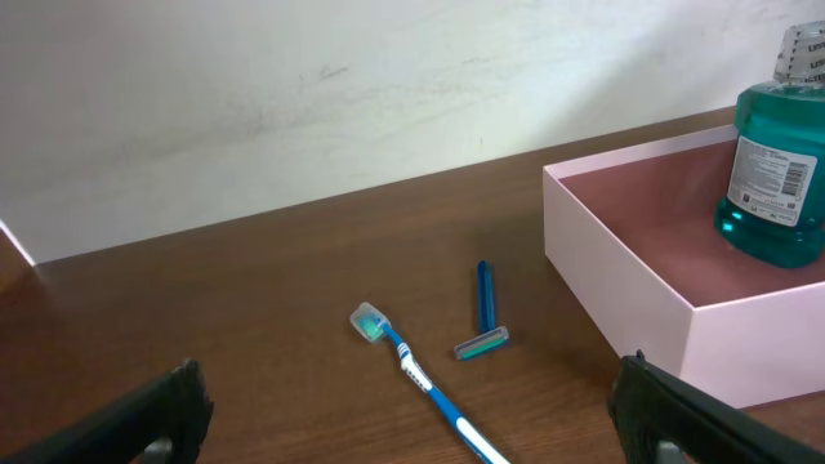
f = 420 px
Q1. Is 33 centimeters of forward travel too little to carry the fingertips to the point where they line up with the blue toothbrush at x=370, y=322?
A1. Nope

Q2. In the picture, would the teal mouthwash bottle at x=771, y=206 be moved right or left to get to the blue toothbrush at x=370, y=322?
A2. Left

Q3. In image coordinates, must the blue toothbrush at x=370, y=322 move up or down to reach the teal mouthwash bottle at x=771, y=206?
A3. Up

